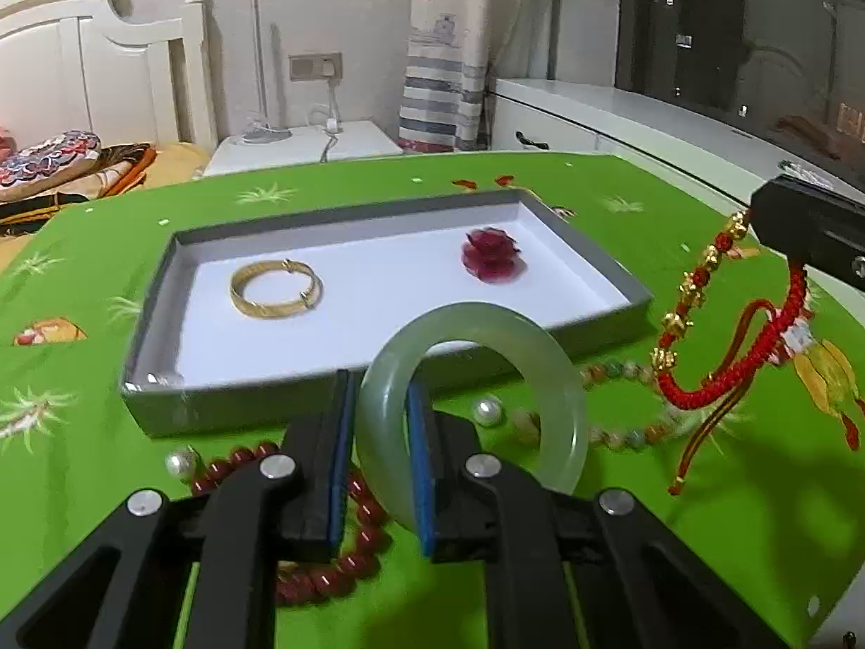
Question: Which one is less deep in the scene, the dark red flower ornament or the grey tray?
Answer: The grey tray.

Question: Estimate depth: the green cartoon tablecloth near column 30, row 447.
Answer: Approx. 16.9 cm.

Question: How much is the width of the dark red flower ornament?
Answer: Approx. 4.0 cm.

